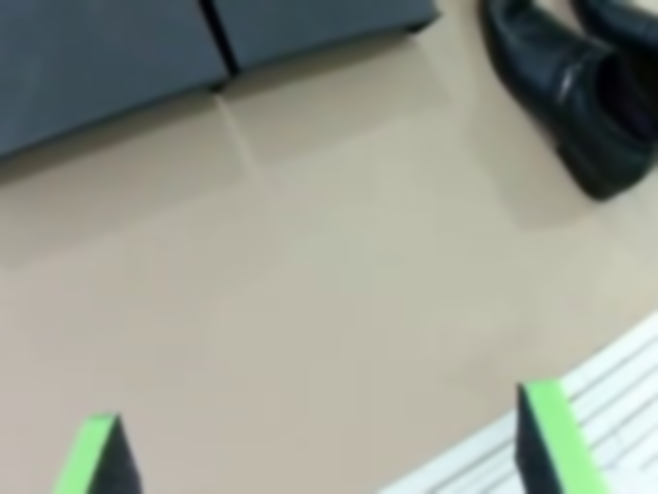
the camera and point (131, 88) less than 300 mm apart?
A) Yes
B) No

B

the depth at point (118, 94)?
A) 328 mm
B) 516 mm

B

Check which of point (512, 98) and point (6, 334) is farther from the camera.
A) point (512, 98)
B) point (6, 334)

A

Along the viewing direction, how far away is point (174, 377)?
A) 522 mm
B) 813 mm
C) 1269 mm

A

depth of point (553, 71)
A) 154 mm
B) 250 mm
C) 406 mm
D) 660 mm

D

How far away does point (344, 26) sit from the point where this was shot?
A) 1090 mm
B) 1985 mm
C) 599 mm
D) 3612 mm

C

